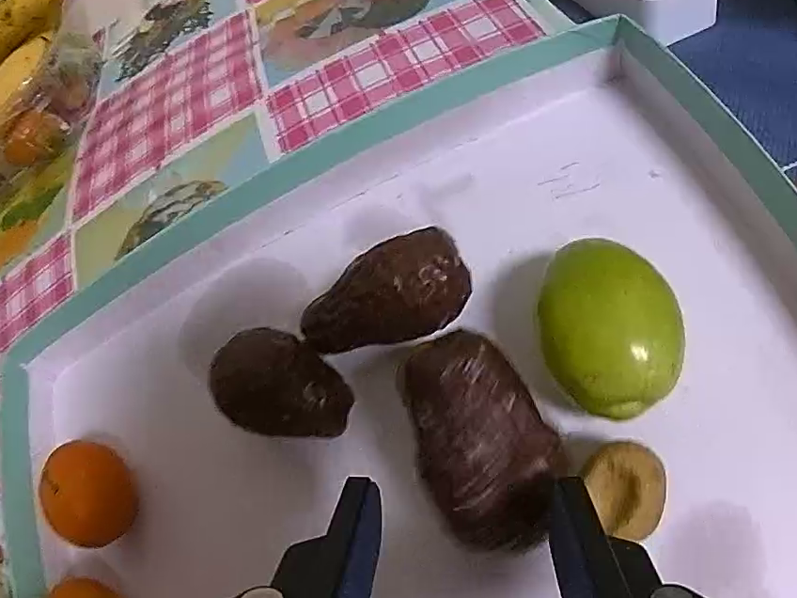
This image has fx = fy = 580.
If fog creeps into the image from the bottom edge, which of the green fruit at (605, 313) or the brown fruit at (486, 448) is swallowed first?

the brown fruit

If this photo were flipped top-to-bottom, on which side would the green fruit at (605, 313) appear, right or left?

right

